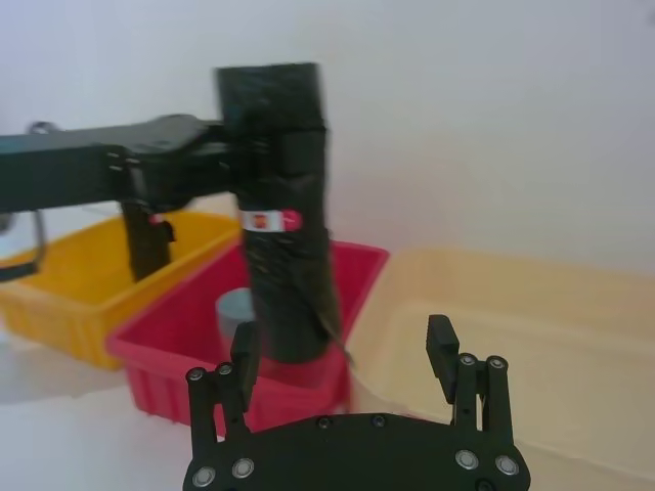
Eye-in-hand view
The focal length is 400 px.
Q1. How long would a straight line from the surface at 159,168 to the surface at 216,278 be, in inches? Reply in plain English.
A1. Measured point to point, the surface at 159,168 and the surface at 216,278 are 11 inches apart.

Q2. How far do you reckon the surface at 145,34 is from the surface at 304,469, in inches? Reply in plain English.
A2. The distance separating the surface at 145,34 and the surface at 304,469 is roughly 25 inches.

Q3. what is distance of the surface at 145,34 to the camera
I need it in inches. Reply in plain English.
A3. The surface at 145,34 is at a depth of 22 inches.

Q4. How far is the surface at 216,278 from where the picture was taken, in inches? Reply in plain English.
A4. The surface at 216,278 appears at a camera distance of 17 inches.

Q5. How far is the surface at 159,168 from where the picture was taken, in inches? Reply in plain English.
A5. Seen from the camera, the surface at 159,168 lies at a depth of 6 inches.

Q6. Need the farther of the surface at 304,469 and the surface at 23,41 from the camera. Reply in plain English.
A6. Comparing the surface at 23,41 and the surface at 304,469, the more distant object is the surface at 23,41.

